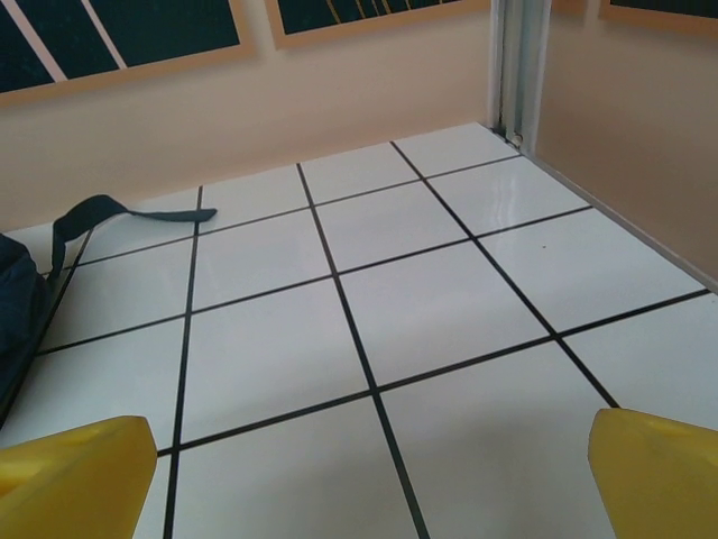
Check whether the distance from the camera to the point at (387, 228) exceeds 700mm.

Nope.

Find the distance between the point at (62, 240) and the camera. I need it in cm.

38cm.

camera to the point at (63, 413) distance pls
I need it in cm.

24cm.

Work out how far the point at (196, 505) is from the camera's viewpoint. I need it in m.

0.19m.

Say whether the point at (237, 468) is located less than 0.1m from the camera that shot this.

Nope.

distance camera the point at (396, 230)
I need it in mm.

333mm.

